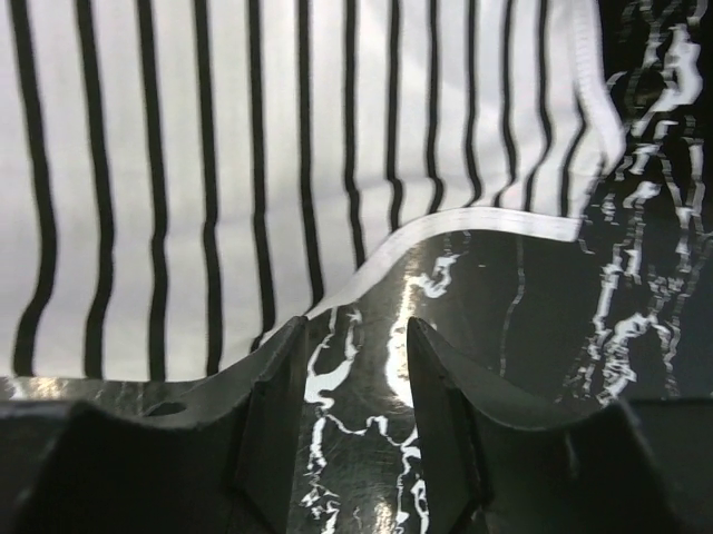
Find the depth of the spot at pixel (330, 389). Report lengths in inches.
7.9
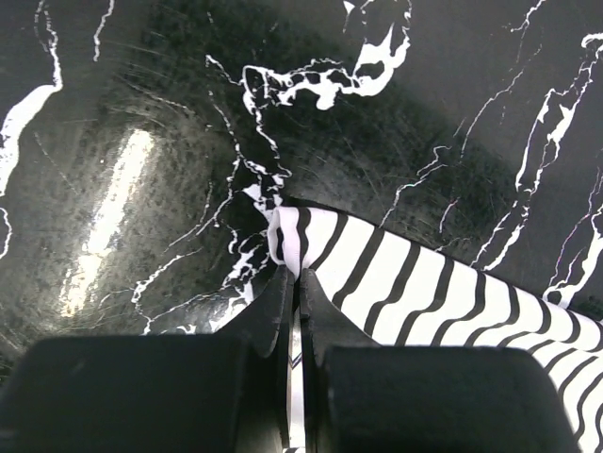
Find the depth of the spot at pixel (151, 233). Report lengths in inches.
5.5
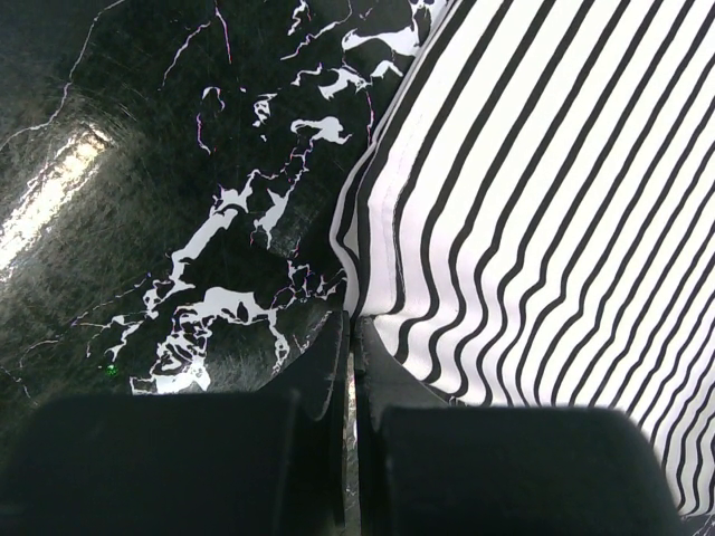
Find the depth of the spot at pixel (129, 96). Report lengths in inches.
5.6
